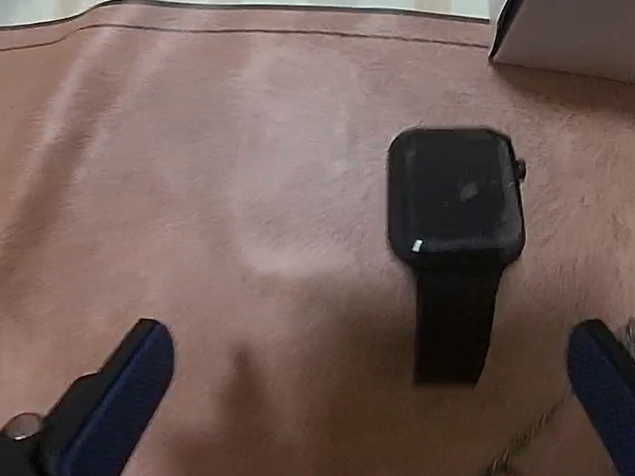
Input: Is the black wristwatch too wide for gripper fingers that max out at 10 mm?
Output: yep
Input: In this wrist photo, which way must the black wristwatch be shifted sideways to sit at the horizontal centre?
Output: left
